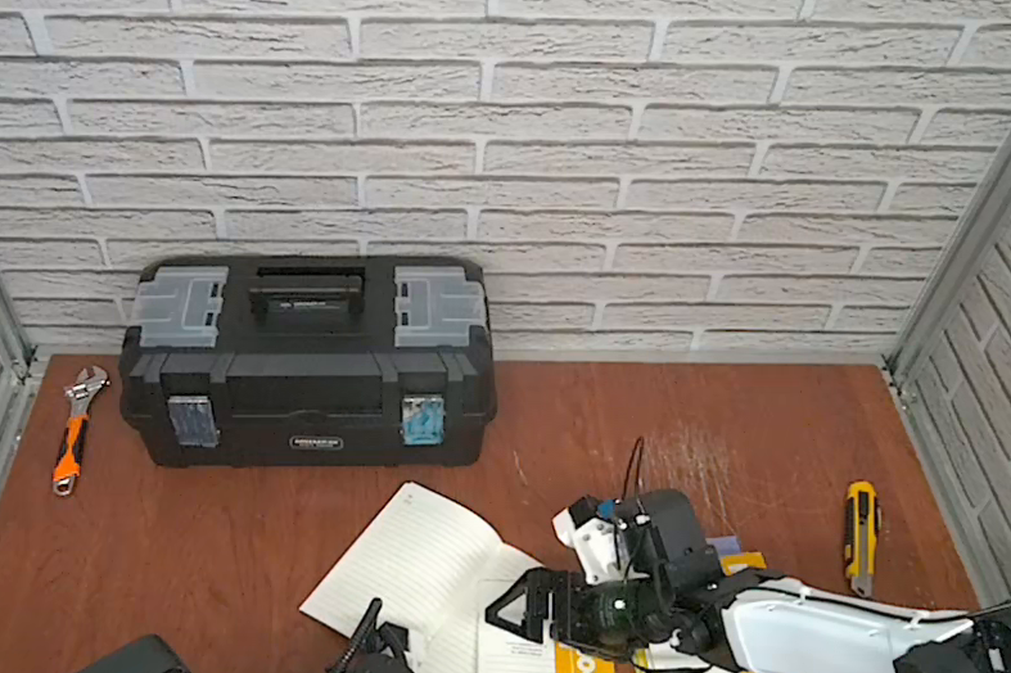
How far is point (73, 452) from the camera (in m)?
1.112
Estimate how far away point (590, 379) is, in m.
1.213
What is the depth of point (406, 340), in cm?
100.5
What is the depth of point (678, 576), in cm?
75.8
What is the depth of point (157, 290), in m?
1.049
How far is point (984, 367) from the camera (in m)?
1.106
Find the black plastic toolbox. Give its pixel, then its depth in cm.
(228, 360), 98.0 cm
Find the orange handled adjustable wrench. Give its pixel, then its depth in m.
(70, 455), 1.109 m
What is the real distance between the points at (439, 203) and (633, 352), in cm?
35.4
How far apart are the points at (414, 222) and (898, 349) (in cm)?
67.4
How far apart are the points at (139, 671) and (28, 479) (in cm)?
64.4
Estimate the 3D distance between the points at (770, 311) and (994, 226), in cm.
26.3
